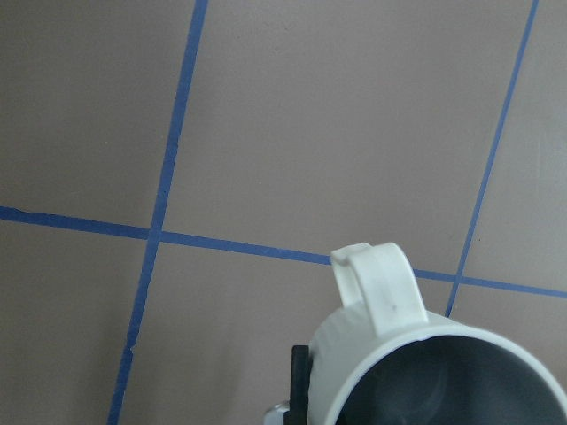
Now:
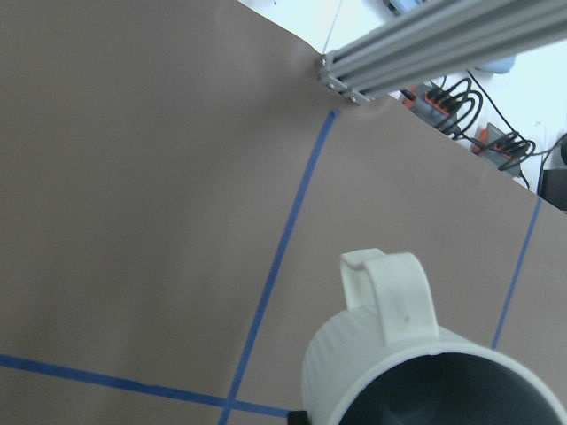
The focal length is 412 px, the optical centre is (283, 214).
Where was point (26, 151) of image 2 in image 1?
out of view
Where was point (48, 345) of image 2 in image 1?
out of view
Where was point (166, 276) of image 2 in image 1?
[24, 61]
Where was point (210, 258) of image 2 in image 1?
[88, 36]
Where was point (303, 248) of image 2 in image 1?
[227, 27]
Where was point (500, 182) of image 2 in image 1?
out of view
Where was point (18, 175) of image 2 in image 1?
out of view
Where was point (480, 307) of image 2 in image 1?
[473, 117]
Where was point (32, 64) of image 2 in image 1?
out of view
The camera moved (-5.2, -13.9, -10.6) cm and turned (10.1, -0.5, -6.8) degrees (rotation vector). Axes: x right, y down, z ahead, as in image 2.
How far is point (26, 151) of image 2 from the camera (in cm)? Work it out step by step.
In image 1: out of view, so can't triangulate
Depth by eye: about 35.8 cm
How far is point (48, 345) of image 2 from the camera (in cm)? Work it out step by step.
In image 1: out of view, so can't triangulate
Depth by eye: about 37.5 cm
